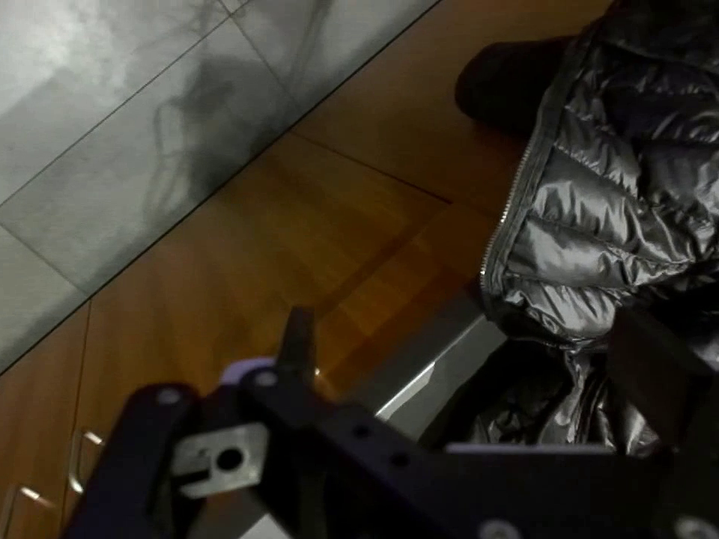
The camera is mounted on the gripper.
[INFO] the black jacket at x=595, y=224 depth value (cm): 37.2
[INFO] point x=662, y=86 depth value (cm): 39.6
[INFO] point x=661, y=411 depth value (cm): 13.3
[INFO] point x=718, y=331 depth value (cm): 37.7
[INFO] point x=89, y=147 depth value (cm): 107.6
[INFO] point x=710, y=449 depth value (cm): 8.8
